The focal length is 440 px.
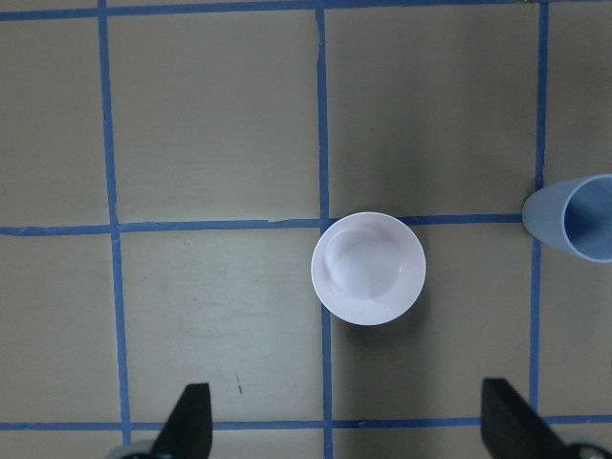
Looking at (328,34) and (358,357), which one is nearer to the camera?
(328,34)

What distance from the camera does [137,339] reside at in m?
0.519

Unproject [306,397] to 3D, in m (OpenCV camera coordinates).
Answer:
(-0.004, 0.199, 0.521)

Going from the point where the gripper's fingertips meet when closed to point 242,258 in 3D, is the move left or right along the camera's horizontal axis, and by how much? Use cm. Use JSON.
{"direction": "left", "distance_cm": 9.0}

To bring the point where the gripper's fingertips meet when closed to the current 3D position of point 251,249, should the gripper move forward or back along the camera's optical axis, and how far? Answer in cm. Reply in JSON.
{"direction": "forward", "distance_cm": 34.6}

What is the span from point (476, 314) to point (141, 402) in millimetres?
408

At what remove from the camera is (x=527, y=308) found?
0.507 meters

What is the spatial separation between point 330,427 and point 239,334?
15.5 centimetres

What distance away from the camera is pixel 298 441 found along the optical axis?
1.726ft

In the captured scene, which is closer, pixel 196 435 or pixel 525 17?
pixel 196 435

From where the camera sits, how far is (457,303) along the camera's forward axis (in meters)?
0.508

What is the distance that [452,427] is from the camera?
0.521 m

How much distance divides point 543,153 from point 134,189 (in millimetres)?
461

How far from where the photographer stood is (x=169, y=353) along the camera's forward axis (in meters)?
0.520

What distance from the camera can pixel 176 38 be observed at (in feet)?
1.595

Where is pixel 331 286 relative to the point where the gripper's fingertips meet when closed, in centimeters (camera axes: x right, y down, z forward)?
(1.2, 0.7, 34.4)

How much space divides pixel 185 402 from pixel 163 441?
1.9cm

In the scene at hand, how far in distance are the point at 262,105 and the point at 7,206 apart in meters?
0.316

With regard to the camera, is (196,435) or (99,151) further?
(99,151)

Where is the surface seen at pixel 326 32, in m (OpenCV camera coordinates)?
(0.018, -0.214, 0.483)

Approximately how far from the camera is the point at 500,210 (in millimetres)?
497

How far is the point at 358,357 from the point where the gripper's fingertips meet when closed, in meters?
0.369

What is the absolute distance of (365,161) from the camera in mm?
495

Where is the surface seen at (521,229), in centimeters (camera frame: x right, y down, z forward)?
(23.9, 0.0, 49.9)

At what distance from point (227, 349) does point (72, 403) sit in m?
0.199
